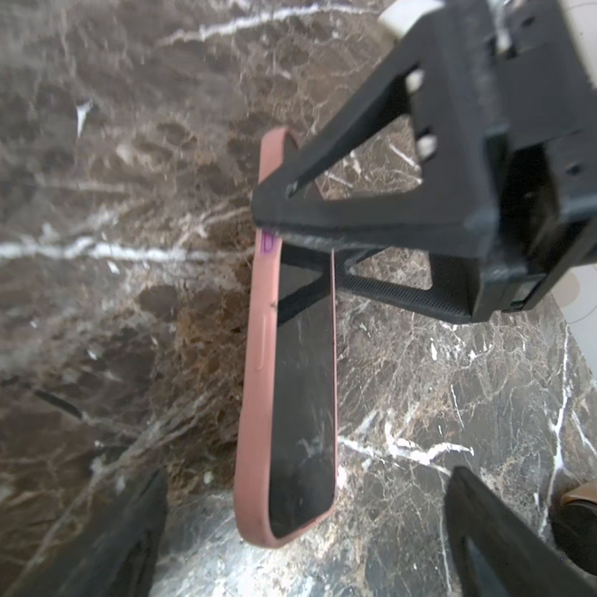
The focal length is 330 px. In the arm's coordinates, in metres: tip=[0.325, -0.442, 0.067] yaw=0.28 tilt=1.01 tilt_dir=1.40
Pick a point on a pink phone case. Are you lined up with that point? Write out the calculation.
Pink phone case: at (252, 469)
Spot straight below the gripper: (279, 488)
Gap right in the image ~ -0.010 m
Gap up in the image ~ 0.006 m
Image right, in the arm's axes = (cos(yaw), sin(yaw)) = (cos(0.28), sin(0.28)) = (0.961, 0.276)
Image up, in the arm's axes = (-sin(yaw), cos(yaw)) = (-0.276, 0.961)
Move = gap right * image right + gap up * image up = -0.010 * (0.961, 0.276) + 0.006 * (-0.276, 0.961) = (-0.011, 0.003) m
Target = tip + move = (0.325, -0.442) + (-0.011, 0.003) = (0.314, -0.439) m
Distance to move = sqrt((-0.011)**2 + 0.003**2) = 0.011 m
Lined up (within 0.02 m)? 0.011 < 0.02, so yes
